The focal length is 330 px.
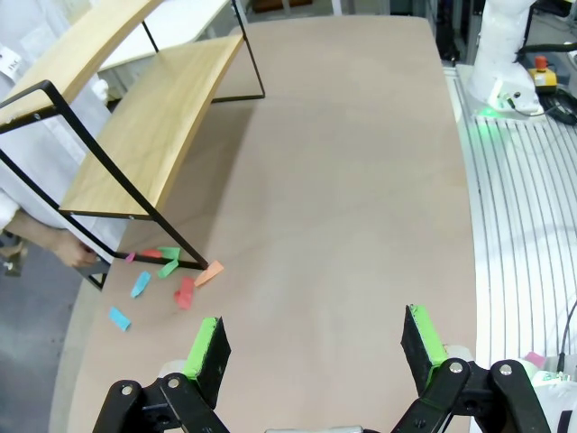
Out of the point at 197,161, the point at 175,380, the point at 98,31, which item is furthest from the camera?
the point at 197,161

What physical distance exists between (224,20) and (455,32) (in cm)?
160.5

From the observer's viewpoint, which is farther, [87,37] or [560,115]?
[560,115]

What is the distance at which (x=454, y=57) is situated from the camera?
1.77 metres

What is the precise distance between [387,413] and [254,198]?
0.38 meters

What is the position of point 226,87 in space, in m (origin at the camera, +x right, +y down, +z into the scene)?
(-0.160, -0.323, 0.732)

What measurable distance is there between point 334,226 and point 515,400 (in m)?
0.42

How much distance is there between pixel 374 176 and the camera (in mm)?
520

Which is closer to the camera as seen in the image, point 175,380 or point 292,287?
point 175,380

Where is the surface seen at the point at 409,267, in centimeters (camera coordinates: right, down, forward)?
(16.1, 6.2, 43.3)

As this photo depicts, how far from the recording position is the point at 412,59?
2.203 feet

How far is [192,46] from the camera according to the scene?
1.850 feet

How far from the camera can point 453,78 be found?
817mm

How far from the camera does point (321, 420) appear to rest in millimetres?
352

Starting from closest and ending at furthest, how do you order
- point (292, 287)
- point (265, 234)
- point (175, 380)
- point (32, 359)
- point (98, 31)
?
1. point (175, 380)
2. point (98, 31)
3. point (292, 287)
4. point (265, 234)
5. point (32, 359)

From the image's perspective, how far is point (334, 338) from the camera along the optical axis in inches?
15.89

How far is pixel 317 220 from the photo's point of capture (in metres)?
0.50

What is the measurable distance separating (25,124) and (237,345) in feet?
1.22

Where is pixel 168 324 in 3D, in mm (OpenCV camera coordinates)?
(-189, 154, 455)

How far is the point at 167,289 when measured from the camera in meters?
0.49

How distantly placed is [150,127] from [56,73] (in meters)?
0.20

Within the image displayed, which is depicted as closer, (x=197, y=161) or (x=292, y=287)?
(x=292, y=287)

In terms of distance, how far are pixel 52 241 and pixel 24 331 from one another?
5.172 feet
